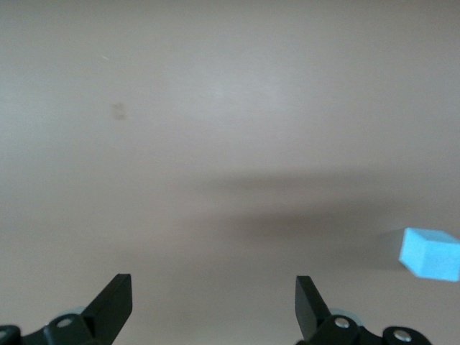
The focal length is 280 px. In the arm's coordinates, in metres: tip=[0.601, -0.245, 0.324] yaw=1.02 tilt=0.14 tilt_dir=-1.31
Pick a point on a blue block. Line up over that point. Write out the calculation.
Blue block: at (430, 251)
Spot straight below the gripper: (245, 174)
Offset right in the image ≈ 0.302 m
Offset up in the image ≈ -0.119 m
Image right, in the arm's axes = (cos(yaw), sin(yaw)) = (cos(1.02), sin(1.02)) = (0.523, 0.852)
Image up, in the arm's axes = (-sin(yaw), cos(yaw)) = (-0.852, 0.523)
Move = offset right × image right + offset up × image up = 0.302 × (0.523, 0.852) + (-0.119) × (-0.852, 0.523) = (0.259, 0.195) m
Target = tip + move = (0.601, -0.245) + (0.259, 0.195) = (0.860, -0.050) m
Distance to move = √(0.259² + 0.195²) = 0.324 m
Already lined up (within 0.02 m)? 0.324 ≥ 0.02, so no
